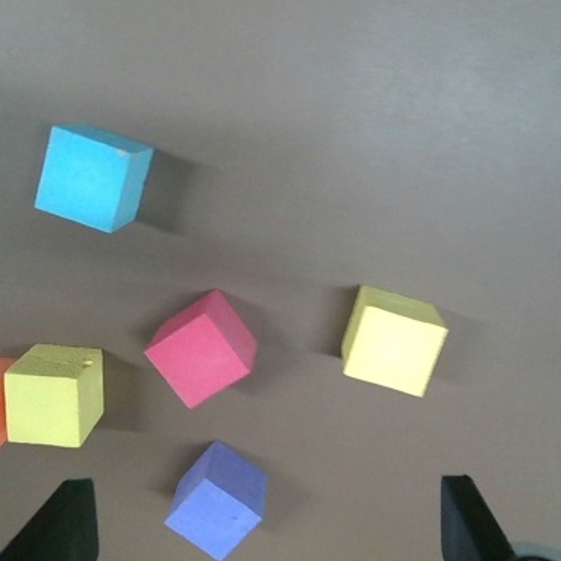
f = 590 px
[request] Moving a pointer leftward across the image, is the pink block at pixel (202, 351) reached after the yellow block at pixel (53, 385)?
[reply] No
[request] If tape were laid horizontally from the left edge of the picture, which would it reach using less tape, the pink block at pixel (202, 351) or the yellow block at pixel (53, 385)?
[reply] The yellow block
